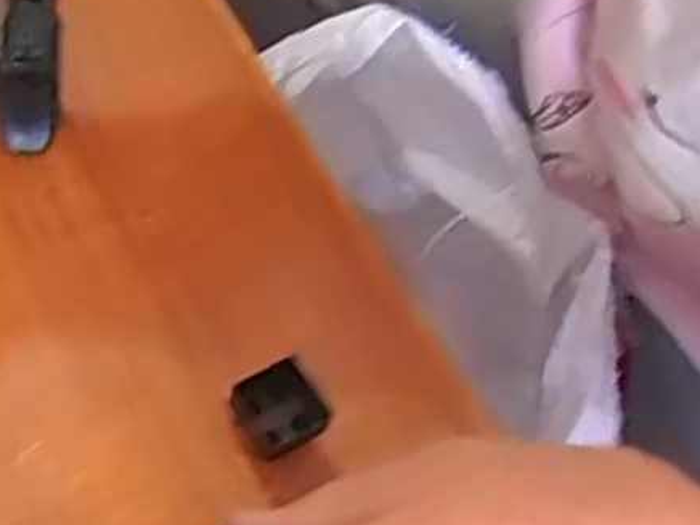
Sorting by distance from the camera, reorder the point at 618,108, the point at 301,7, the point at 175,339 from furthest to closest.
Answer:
the point at 301,7 > the point at 618,108 > the point at 175,339

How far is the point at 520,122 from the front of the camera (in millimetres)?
431

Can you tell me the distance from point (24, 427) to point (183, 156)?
9.8cm

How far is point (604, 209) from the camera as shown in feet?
1.45

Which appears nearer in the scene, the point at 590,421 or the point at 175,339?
the point at 175,339

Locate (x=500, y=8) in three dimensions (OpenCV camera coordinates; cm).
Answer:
(6.5, -11.6, 54.7)

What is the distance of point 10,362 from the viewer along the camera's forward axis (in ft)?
0.95

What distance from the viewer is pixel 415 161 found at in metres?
0.45

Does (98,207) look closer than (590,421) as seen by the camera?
Yes

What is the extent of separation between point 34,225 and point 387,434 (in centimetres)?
11.3

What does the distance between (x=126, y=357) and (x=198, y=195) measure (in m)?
0.06

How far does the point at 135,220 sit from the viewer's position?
0.32 meters

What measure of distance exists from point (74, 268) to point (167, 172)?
43mm

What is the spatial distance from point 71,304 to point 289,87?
134 millimetres

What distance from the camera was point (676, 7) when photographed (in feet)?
1.02

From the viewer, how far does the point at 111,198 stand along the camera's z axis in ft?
1.06

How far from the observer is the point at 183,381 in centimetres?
29.6

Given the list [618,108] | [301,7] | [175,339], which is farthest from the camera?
[301,7]

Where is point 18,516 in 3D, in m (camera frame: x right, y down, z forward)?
(-0.083, 0.065, 0.275)

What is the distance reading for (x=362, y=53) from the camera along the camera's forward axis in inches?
16.28

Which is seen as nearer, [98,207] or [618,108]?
[98,207]

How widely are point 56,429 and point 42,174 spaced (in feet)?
0.27

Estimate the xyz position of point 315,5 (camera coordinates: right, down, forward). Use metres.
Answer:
(-0.017, -0.115, 0.514)
